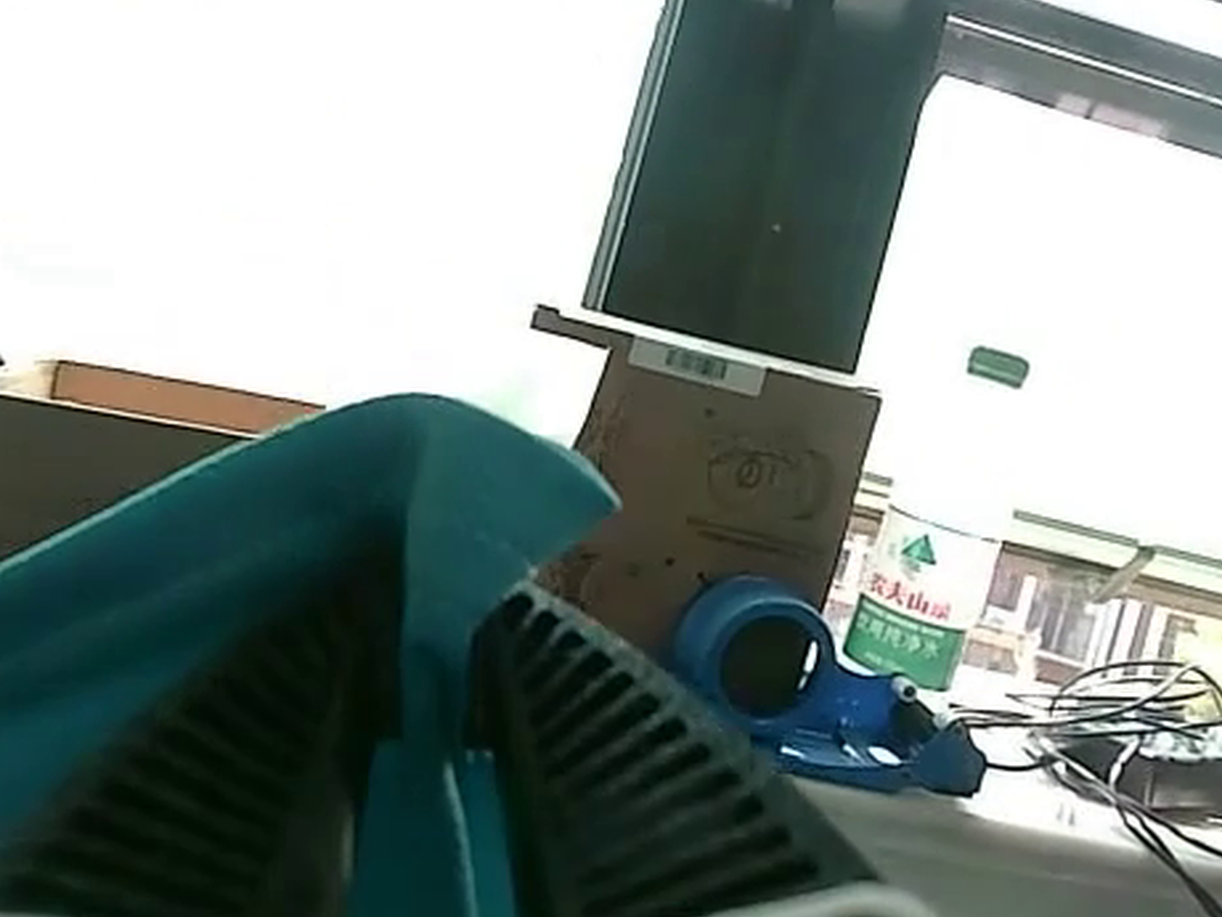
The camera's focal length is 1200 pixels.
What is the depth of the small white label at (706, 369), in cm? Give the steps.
Real size ≈ 7.6 cm
Edges: (629, 351), (761, 382)
Size in pixels = √((761 - 629)² + (382 - 351)²) = 136 px
Distance from the camera = focal length · real size / size in pixels = 1200 · 7.6 / 136 = 67.1 cm
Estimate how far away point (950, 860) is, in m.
0.583
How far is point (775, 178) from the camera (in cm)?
79.4
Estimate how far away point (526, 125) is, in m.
0.922
